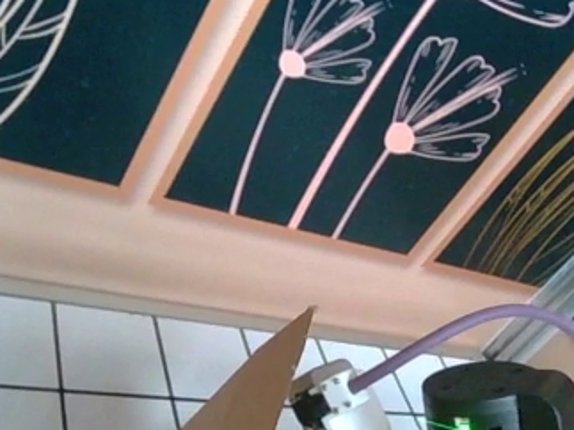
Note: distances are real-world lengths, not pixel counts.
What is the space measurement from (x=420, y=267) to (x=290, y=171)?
24.6 centimetres

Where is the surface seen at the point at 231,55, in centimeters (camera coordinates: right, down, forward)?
(-4.4, -12.8, 58.0)

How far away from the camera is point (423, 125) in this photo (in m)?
0.690

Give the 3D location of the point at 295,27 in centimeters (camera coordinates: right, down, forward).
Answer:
(0.8, -15.1, 58.0)

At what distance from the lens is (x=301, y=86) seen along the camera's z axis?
2.029 ft

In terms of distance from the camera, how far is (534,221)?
846 millimetres

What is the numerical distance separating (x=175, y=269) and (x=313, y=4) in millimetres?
299

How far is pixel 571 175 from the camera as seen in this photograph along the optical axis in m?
0.807

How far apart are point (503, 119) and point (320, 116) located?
0.667 ft

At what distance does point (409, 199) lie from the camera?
2.479ft

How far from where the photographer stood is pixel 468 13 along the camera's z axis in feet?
2.034

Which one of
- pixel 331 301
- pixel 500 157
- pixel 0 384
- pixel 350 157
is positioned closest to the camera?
pixel 0 384

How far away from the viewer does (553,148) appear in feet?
2.519

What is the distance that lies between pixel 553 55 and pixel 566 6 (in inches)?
2.00

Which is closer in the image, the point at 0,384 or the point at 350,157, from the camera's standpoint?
the point at 0,384

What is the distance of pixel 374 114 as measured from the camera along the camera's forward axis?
0.663 meters

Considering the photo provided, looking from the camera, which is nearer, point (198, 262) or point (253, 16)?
point (253, 16)

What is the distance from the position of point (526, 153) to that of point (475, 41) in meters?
0.174

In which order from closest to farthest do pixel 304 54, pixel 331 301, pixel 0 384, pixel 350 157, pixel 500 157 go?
pixel 0 384
pixel 304 54
pixel 350 157
pixel 500 157
pixel 331 301

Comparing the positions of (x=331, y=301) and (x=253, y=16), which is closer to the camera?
(x=253, y=16)

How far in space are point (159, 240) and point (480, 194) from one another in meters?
0.358

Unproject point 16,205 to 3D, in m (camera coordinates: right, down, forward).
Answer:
(-0.233, -0.008, 0.612)

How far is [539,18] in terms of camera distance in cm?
64.6
